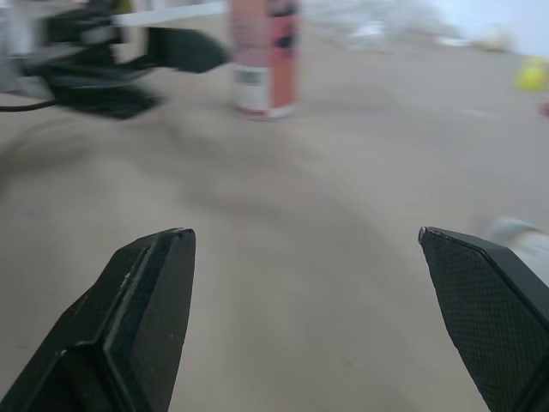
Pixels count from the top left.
the point at column 466, row 287 depth from viewpoint (cm) ... 8
how much farther the point at column 247, row 75 is than the point at column 501, row 253 (cm) ... 25
distance camera to the point at column 351, row 368 (cm) ... 13
camera-to-point at column 196, row 211 distance (cm) ... 24
the point at column 262, row 15 distance from lens (cm) ... 29
depth at the point at column 161, row 394 (cm) ... 7
